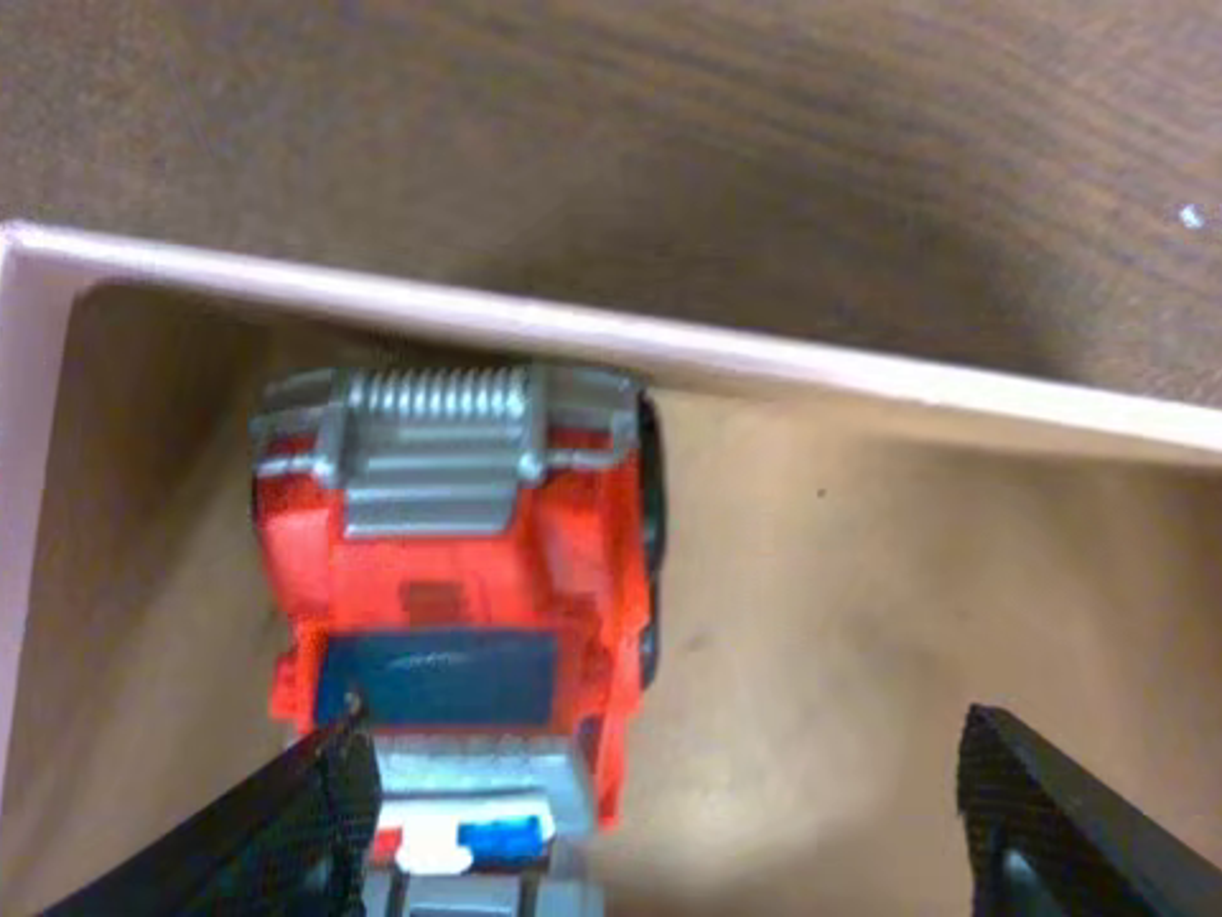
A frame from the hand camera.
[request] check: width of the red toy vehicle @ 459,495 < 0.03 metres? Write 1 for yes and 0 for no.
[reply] 0
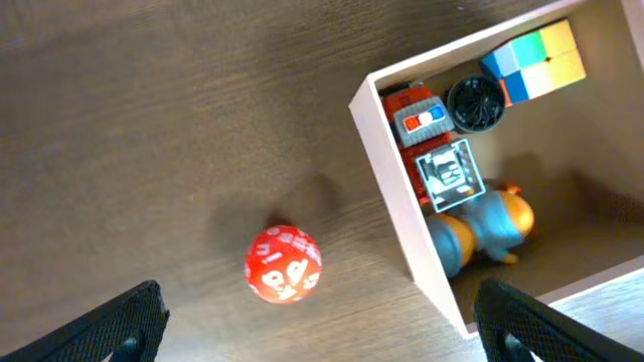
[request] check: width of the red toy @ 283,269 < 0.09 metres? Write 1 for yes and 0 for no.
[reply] 1
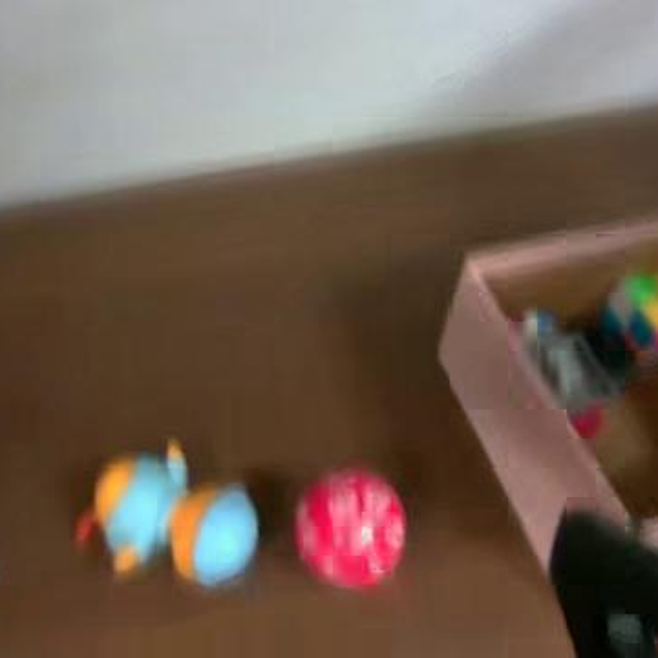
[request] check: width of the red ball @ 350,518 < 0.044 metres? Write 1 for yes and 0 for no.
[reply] 0
